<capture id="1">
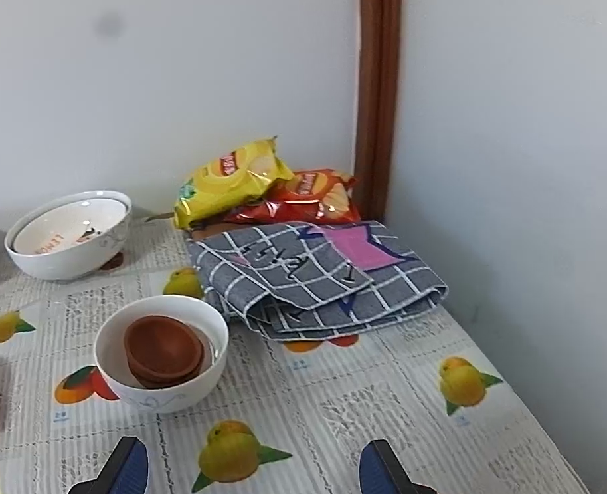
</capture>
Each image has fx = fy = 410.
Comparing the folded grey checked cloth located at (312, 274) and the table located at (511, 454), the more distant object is the folded grey checked cloth.
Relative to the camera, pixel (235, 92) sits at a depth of six hundred fifty-one millimetres.
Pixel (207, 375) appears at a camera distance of three hundred six millimetres.
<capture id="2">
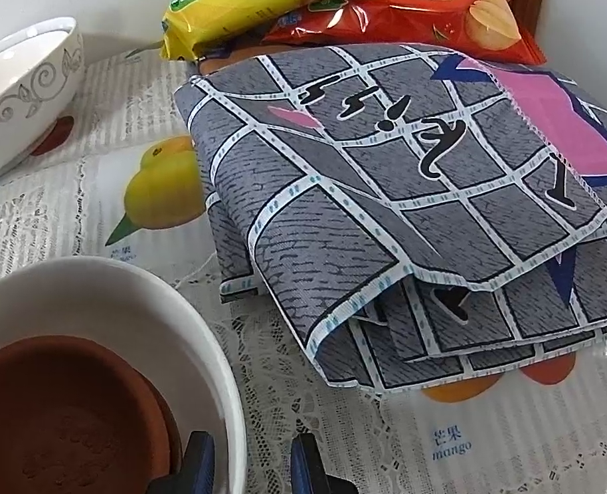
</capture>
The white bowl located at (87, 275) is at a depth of one hundred fourteen millimetres.
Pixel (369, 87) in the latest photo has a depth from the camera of one hundred ninety-five millimetres.
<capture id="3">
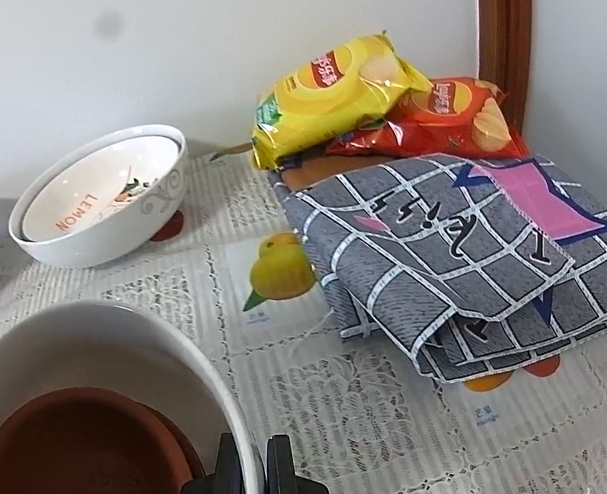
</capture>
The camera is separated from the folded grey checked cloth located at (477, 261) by two hundred seventy-three millimetres.
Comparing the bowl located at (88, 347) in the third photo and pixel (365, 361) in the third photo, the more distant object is pixel (365, 361) in the third photo.
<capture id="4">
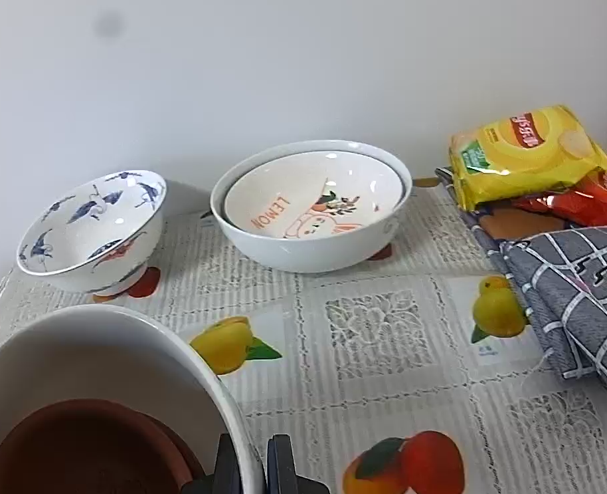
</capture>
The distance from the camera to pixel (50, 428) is ninety-eight millimetres.
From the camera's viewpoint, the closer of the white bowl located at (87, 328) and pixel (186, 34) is the white bowl located at (87, 328).
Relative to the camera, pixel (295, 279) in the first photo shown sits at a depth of four hundred sixty-eight millimetres.
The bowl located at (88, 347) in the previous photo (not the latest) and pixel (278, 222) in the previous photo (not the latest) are two hundred fifty-eight millimetres apart.
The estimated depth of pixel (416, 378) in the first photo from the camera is three hundred eighty-nine millimetres.
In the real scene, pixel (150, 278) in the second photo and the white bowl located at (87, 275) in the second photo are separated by twenty-five millimetres, point to point.
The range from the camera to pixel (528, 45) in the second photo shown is two hundred twenty-seven millimetres.
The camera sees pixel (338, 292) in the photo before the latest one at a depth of two hundred sixty-seven millimetres.
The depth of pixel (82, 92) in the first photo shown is five hundred forty-five millimetres.
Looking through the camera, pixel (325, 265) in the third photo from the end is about one hundred three millimetres away.
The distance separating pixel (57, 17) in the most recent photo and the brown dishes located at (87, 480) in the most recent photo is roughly four hundred seventy-six millimetres.
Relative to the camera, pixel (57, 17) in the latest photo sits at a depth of three hundred fifty-three millimetres.
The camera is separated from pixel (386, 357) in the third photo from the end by one hundred thirty-four millimetres.
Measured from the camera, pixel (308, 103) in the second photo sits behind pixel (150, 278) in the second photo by eighty-four millimetres.
